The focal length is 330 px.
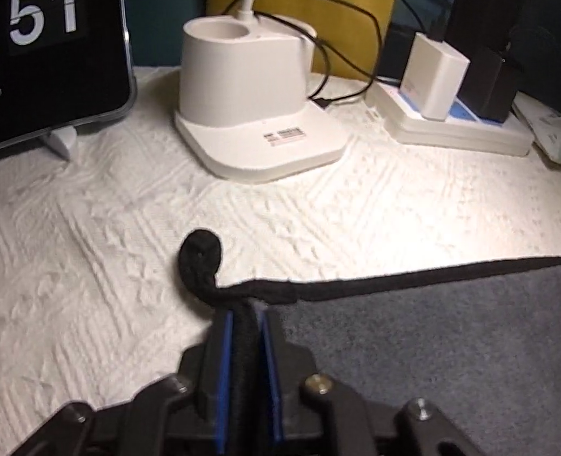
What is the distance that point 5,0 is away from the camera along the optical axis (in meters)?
0.124

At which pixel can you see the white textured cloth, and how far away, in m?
[27,298], 0.113 m

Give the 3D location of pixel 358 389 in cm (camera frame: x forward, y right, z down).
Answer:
(10.8, 3.0, 5.8)

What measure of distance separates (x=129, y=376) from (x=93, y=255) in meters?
0.061

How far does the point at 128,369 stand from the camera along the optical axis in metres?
0.106

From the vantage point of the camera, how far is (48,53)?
0.156 m

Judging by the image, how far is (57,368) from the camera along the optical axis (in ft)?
0.323

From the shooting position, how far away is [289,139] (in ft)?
0.666

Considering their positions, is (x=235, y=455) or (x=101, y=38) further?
(x=101, y=38)

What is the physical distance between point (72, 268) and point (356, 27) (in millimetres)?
262

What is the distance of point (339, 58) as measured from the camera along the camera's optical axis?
0.263 metres

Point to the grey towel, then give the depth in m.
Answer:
[449, 359], 0.121 m

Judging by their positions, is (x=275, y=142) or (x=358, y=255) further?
(x=275, y=142)

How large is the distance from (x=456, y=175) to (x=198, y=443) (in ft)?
0.794

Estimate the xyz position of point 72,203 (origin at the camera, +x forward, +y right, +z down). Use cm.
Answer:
(15.2, -11.0, -1.4)

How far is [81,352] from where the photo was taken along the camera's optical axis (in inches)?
4.15

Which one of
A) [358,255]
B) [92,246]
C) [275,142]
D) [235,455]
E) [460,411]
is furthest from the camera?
[275,142]

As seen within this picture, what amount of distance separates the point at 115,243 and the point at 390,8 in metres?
0.260

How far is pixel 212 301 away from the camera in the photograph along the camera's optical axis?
0.125m
